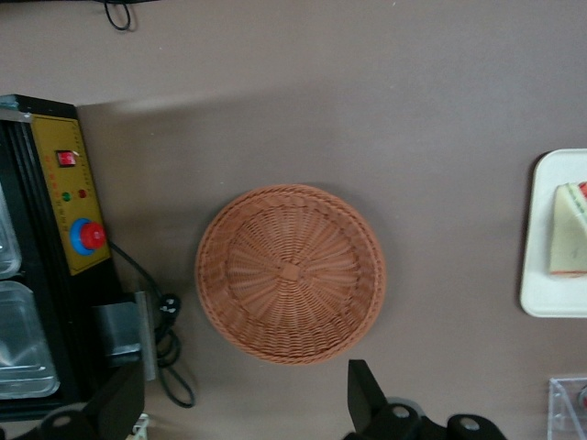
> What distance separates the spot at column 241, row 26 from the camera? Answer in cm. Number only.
52.3
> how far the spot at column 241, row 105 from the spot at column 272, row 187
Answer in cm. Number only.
14.2
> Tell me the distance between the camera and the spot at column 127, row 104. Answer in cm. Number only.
55.9
